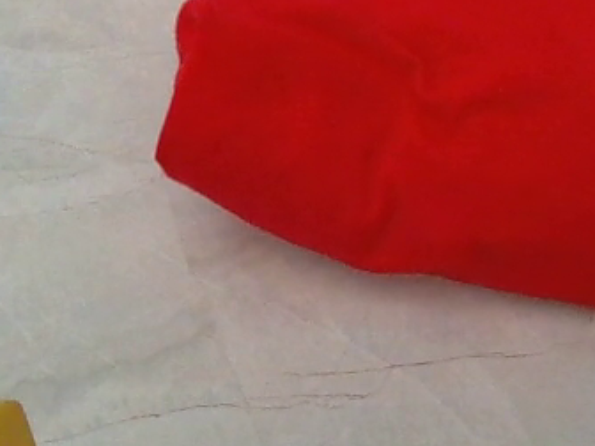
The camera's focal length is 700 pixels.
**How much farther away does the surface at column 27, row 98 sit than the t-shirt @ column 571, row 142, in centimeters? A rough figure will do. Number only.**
11

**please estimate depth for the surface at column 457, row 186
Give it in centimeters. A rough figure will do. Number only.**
16

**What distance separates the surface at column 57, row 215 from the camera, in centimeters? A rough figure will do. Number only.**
23

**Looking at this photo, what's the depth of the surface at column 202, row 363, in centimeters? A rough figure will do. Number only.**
19

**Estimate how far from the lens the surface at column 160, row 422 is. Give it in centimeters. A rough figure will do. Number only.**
18

